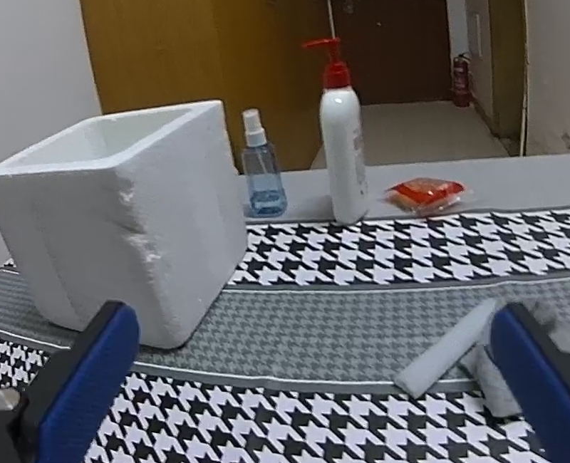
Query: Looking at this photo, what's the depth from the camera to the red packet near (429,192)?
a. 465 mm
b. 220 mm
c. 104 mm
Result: a.
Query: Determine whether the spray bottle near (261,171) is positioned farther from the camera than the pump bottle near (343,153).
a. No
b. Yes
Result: b.
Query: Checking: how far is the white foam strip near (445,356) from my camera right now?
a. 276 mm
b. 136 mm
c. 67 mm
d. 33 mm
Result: a.
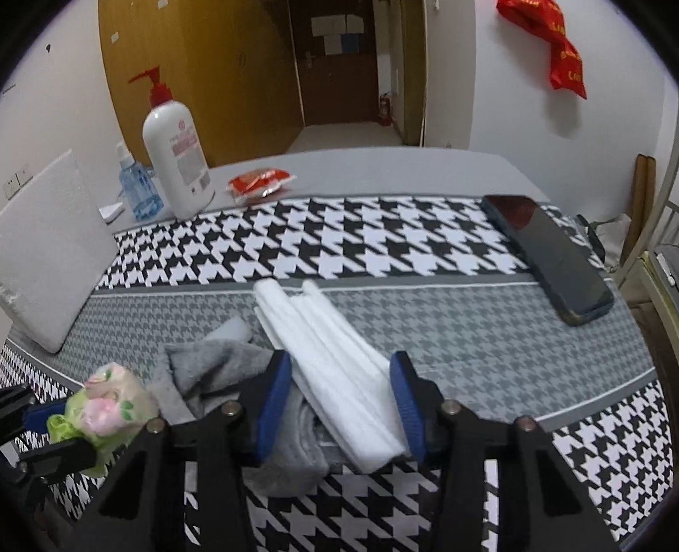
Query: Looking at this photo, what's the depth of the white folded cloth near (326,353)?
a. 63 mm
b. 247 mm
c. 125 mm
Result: c.
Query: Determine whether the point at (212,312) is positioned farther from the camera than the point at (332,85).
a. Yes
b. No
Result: b.
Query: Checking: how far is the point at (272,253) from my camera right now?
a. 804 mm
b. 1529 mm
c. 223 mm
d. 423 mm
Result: c.
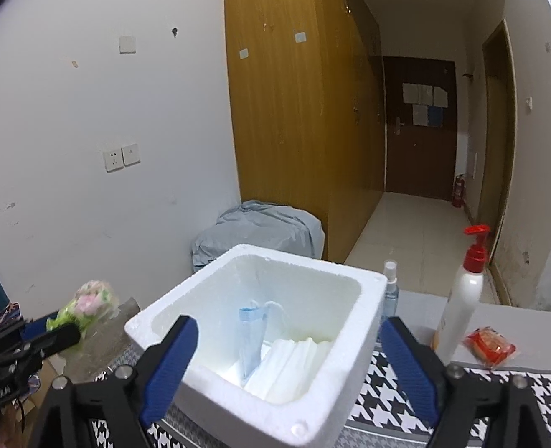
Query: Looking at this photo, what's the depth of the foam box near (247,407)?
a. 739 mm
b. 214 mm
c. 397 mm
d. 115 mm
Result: d.
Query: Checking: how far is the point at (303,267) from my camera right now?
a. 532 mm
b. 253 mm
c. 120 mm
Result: b.
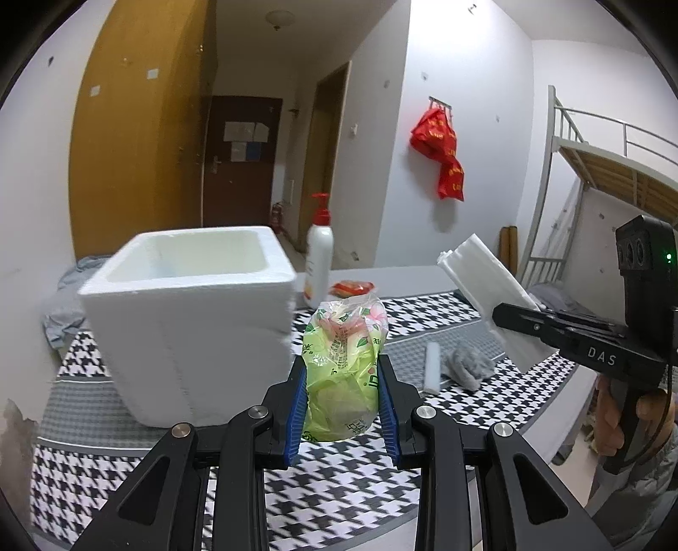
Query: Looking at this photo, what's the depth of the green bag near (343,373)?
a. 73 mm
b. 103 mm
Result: b.
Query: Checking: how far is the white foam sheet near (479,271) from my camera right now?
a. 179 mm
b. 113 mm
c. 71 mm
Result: a.
